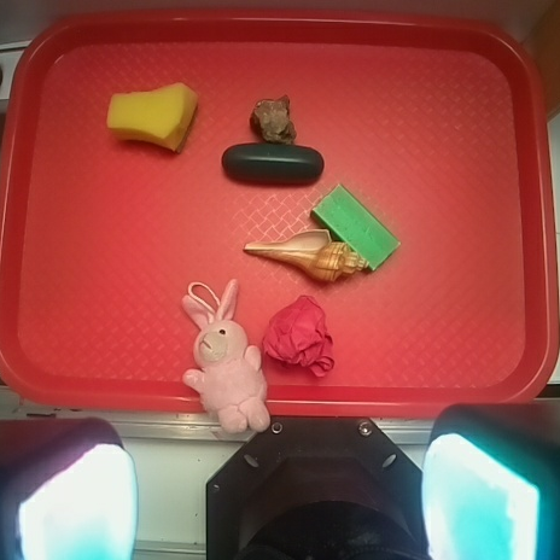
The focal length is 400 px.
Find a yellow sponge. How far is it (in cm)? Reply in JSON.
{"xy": [151, 115], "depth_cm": 27.8}
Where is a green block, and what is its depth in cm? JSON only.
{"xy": [355, 226], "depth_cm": 28.0}
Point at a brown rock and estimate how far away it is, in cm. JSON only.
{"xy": [275, 117], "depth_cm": 27.6}
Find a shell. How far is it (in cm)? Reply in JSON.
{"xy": [309, 257], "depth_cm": 27.2}
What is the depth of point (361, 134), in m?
0.303
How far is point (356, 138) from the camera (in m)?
0.302
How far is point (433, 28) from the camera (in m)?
0.296
